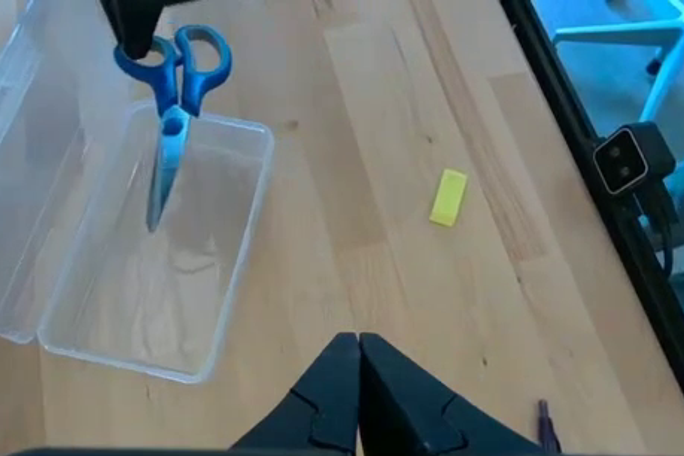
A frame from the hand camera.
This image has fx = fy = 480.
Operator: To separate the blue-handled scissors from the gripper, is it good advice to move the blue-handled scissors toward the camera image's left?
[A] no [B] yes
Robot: B
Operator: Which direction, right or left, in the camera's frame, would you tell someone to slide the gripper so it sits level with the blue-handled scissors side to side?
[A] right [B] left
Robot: B
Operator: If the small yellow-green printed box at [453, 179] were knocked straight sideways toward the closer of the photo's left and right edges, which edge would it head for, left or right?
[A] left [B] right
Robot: B
